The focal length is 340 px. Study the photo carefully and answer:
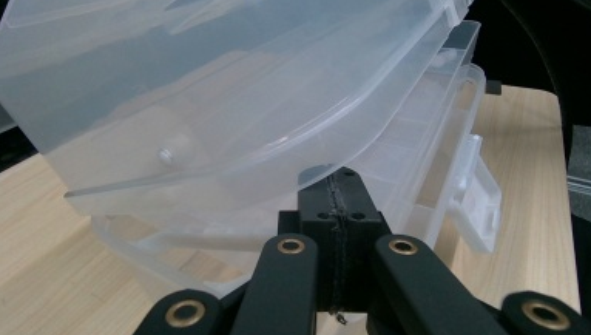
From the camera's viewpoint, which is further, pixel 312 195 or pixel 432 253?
pixel 312 195

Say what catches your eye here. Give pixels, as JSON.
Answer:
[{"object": "latch", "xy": [479, 187]}]

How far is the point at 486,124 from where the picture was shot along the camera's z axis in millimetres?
430

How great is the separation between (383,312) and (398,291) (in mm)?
13

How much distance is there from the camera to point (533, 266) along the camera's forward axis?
263 mm

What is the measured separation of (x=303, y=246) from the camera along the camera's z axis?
0.237 ft

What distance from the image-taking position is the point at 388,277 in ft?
0.213

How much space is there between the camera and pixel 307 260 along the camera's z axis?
0.067 m

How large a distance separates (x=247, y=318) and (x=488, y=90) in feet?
1.811

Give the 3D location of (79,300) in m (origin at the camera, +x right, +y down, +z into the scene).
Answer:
(-0.173, 0.106, 0.264)

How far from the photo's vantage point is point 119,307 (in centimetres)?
25.7

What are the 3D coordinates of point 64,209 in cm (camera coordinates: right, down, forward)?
(-24.7, 4.5, 35.3)

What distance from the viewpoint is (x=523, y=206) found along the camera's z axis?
315 mm

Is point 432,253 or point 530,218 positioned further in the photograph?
point 530,218

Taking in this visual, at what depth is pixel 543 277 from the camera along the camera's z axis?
0.837ft

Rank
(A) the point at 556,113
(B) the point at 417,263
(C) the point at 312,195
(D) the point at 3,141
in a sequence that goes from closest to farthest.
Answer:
1. (B) the point at 417,263
2. (C) the point at 312,195
3. (A) the point at 556,113
4. (D) the point at 3,141

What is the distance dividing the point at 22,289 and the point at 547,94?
0.661 metres

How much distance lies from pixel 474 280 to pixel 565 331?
0.237 meters
